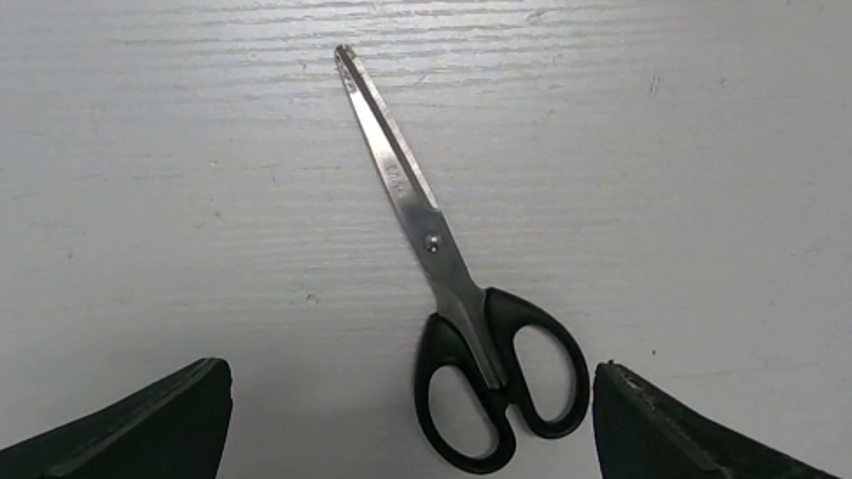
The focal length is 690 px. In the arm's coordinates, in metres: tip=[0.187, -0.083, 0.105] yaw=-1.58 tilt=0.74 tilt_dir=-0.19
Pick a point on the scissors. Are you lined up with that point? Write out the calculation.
Scissors: pixel (474, 324)
Where the gripper would land if it went straight down: (375, 305)
Offset right in the picture ≈ 0.035 m
Offset up in the picture ≈ -0.007 m
Picture right, in the arm's axes = (cos(yaw), sin(yaw)) = (cos(-1.58), sin(-1.58)) = (-0.009, -1.000)
Picture up, in the arm's axes = (-sin(yaw), cos(yaw)) = (1.000, -0.009)
Move = offset right × picture right + offset up × picture up = 0.035 × (-0.009, -1.000) + (-0.007) × (1.000, -0.009) = (-0.007, -0.035) m
Goal = tip + move = (0.187, -0.083) + (-0.007, -0.035) = (0.180, -0.118) m
Length of the move = √((-0.007)² + (-0.035)²) = 0.036 m
Lined up (within 0.02 m)? 0.036 ≥ 0.02, so no
